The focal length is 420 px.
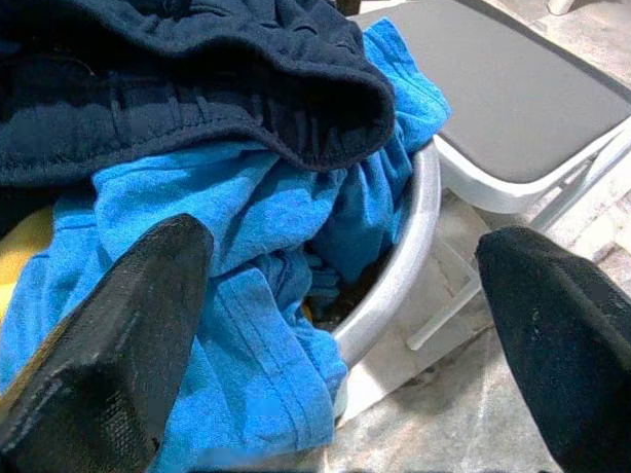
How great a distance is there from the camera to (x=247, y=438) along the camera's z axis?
14.5cm

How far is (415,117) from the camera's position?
24.0 centimetres

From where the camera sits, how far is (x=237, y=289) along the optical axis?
5.89 inches

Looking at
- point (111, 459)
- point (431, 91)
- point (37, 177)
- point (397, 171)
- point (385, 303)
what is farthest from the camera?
point (431, 91)

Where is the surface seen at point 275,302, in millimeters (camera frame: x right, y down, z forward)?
(-16, 27, 168)

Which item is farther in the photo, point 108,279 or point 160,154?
point 160,154

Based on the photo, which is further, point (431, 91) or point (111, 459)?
point (431, 91)

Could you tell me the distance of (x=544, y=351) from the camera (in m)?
0.076

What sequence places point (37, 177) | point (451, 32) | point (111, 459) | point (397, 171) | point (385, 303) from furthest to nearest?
point (451, 32) > point (397, 171) > point (385, 303) > point (37, 177) > point (111, 459)

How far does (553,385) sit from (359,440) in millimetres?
722

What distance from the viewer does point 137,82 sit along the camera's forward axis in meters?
0.144

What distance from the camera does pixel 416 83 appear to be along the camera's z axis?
26.8cm

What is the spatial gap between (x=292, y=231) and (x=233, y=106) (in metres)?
0.052

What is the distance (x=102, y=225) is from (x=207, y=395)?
66mm

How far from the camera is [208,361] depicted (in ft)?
0.479

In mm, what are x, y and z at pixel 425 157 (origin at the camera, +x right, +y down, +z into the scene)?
(64, -45, 235)

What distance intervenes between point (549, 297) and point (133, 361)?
72mm

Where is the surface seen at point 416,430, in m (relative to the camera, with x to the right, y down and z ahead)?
(0.181, 0.344, 0.730)

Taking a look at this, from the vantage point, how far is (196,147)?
0.467 feet

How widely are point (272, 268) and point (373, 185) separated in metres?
0.074

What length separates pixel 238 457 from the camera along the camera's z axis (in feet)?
0.469

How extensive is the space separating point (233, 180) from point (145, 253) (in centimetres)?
7.3

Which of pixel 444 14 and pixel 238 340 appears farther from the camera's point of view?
pixel 444 14
